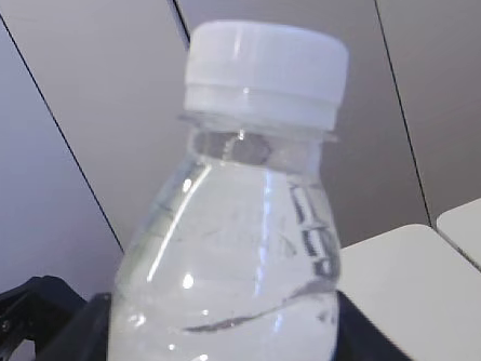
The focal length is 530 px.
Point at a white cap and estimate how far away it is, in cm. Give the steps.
Position in the image: (262, 72)
Endpoints: (187, 64), (345, 82)
Apparent span = sqrt((345 - 187)**2 + (82 - 64)**2) = 159 px
True span ~ 3.1 cm
Depth = focal length * true span / apparent span = 530 * 3.1 / 159 = 10.3 cm
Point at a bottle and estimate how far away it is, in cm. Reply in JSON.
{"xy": [223, 332], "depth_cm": 9.3}
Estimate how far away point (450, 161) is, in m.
1.376
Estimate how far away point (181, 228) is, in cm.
10.0
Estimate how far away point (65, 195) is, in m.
1.368
